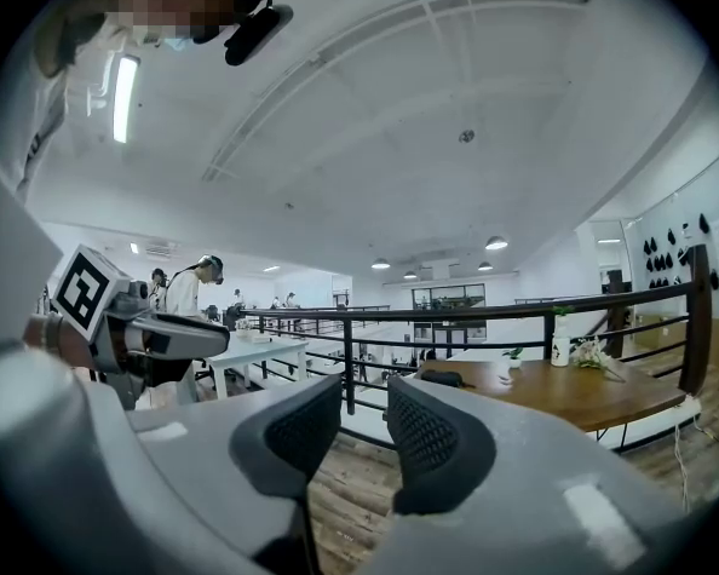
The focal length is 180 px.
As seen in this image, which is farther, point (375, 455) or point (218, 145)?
point (218, 145)

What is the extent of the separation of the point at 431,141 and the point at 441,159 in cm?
41.6

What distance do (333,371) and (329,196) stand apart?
178.16 inches

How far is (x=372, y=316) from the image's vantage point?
1.323 metres

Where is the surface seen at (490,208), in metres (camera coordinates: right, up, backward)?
(3.009, 1.824, -3.460)

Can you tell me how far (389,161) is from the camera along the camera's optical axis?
2689mm

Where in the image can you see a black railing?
[484, 314]

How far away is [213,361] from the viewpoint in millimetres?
878

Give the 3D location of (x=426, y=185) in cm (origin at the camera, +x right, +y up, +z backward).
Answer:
(129.7, 198.5, -316.3)

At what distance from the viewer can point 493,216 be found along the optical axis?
12.025 feet

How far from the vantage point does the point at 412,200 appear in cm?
360.9

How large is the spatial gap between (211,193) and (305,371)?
11.136ft

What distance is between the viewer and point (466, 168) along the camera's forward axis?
2.627 m

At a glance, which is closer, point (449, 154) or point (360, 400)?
point (360, 400)

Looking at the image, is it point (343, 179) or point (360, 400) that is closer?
point (360, 400)

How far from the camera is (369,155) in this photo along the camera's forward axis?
256.7 centimetres

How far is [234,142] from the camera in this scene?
6.213 feet

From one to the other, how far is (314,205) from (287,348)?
3.135m
